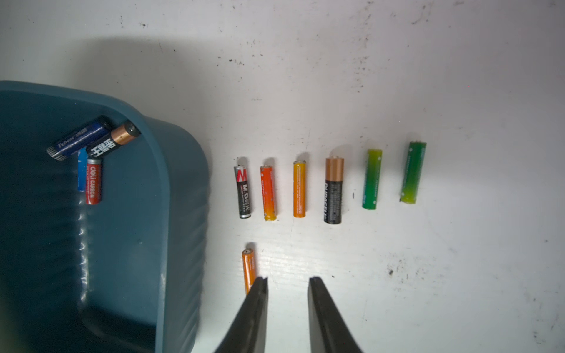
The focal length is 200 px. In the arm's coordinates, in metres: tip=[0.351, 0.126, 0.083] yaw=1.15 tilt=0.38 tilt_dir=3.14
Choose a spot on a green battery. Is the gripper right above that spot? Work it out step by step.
Green battery: pixel (375, 153)
Going straight down, the gripper lands at: (297, 228)
Error right in the picture: about 0.057 m
Error up in the picture: about 0.061 m
Picture right, in the arm's axes = (cos(yaw), sin(yaw)) = (cos(1.15), sin(1.15)) = (0.408, 0.913)
Picture up, in the arm's axes = (-sin(yaw), cos(yaw)) = (-0.913, 0.408)
Move = error right * picture right + error up * picture up = 0.057 * (0.408, 0.913) + 0.061 * (-0.913, 0.408) = (-0.032, 0.077) m
Target = tip + move = (0.351, 0.126) + (-0.032, 0.077) = (0.319, 0.203) m
Distance to move = sqrt((-0.032)^2 + 0.077^2) = 0.083 m
Lined up (within 0.02 m)? 0.083 >= 0.02, so no
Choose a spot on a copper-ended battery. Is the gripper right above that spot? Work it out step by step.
Copper-ended battery: pixel (248, 254)
Going straight down, the gripper lands at: (297, 228)
Error right in the picture: about -0.042 m
Error up in the picture: about -0.022 m
Picture right, in the arm's axes = (cos(yaw), sin(yaw)) = (cos(1.15), sin(1.15)) = (0.408, 0.913)
Picture up, in the arm's axes = (-sin(yaw), cos(yaw)) = (-0.913, 0.408)
Move = error right * picture right + error up * picture up = -0.042 * (0.408, 0.913) + (-0.022) * (-0.913, 0.408) = (0.003, -0.047) m
Target = tip + move = (0.351, 0.126) + (0.003, -0.047) = (0.354, 0.079) m
Distance to move = sqrt(0.003^2 + (-0.047)^2) = 0.047 m
Lined up (within 0.02 m)? 0.047 >= 0.02, so no
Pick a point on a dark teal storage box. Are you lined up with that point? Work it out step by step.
Dark teal storage box: pixel (101, 267)
Going straight down, the gripper lands at: (297, 228)
Error right in the picture: about -0.206 m
Error up in the picture: about -0.054 m
Picture right, in the arm's axes = (cos(yaw), sin(yaw)) = (cos(1.15), sin(1.15)) = (0.408, 0.913)
Picture up, in the arm's axes = (-sin(yaw), cos(yaw)) = (-0.913, 0.408)
Move = error right * picture right + error up * picture up = -0.206 * (0.408, 0.913) + (-0.054) * (-0.913, 0.408) = (-0.035, -0.210) m
Target = tip + move = (0.351, 0.126) + (-0.035, -0.210) = (0.316, -0.084) m
Distance to move = sqrt((-0.035)^2 + (-0.210)^2) = 0.213 m
Lined up (within 0.02 m)? 0.213 >= 0.02, so no
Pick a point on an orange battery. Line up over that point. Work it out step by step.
Orange battery: pixel (267, 186)
Going straight down, the gripper lands at: (297, 228)
Error right in the picture: about -0.024 m
Error up in the picture: about 0.034 m
Picture right, in the arm's axes = (cos(yaw), sin(yaw)) = (cos(1.15), sin(1.15)) = (0.408, 0.913)
Picture up, in the arm's axes = (-sin(yaw), cos(yaw)) = (-0.913, 0.408)
Move = error right * picture right + error up * picture up = -0.024 * (0.408, 0.913) + 0.034 * (-0.913, 0.408) = (-0.041, -0.008) m
Target = tip + move = (0.351, 0.126) + (-0.041, -0.008) = (0.310, 0.118) m
Distance to move = sqrt((-0.041)^2 + (-0.008)^2) = 0.042 m
Lined up to begin with (within 0.02 m)? 0.042 >= 0.02, so no
